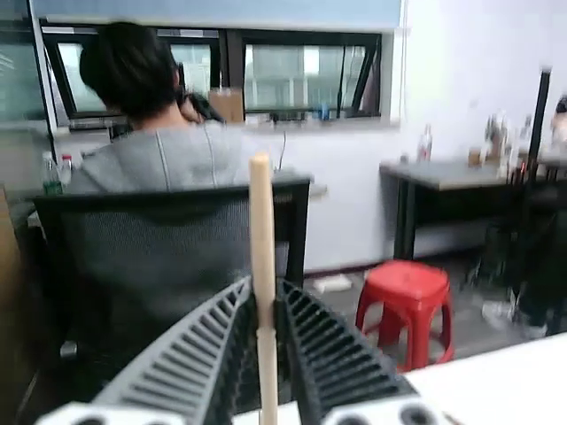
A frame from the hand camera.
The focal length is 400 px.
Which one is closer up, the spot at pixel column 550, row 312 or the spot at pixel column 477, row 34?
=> the spot at pixel column 550, row 312
